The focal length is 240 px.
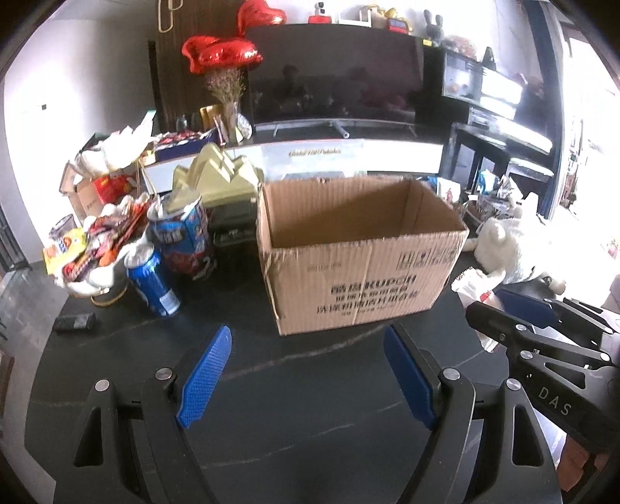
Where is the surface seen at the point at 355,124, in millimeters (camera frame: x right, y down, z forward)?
(332, -958, 1415)

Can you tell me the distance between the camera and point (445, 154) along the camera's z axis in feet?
4.206

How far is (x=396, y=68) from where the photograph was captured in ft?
3.666

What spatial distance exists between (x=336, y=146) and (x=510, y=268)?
15.95 inches

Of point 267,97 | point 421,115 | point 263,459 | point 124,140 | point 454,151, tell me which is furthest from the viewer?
point 454,151

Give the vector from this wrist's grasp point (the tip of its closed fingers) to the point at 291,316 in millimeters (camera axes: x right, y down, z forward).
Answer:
(-19, 29, 150)

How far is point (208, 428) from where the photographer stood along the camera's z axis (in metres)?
0.214

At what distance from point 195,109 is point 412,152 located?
146.8 centimetres

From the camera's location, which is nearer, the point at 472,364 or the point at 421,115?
the point at 472,364

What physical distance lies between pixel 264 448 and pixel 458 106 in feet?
5.602

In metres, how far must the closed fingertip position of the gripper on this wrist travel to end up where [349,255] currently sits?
0.107

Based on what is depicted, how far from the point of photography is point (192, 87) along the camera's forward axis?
1.147 m

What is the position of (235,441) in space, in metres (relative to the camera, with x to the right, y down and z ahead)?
(-0.081, 0.201, 0.205)

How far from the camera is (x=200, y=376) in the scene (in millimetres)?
75

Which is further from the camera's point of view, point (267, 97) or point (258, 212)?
point (267, 97)

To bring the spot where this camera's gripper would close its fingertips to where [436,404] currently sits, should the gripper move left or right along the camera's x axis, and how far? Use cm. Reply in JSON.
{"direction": "right", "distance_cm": 4.2}

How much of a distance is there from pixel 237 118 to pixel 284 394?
150.0 centimetres

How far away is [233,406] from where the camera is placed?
238mm

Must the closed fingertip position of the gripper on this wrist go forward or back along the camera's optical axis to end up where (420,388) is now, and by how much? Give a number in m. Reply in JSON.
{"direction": "back", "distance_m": 0.062}

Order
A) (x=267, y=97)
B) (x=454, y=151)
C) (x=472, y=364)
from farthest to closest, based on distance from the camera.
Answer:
(x=454, y=151) > (x=267, y=97) > (x=472, y=364)

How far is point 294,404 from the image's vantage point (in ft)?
0.793

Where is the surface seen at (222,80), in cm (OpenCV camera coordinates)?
(-51.2, -110.2, 105.3)

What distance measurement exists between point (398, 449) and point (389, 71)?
1821mm

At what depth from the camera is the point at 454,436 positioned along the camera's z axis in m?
0.042

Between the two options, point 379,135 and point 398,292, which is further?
point 379,135

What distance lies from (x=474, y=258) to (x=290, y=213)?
0.387 metres

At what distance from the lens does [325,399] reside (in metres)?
0.246
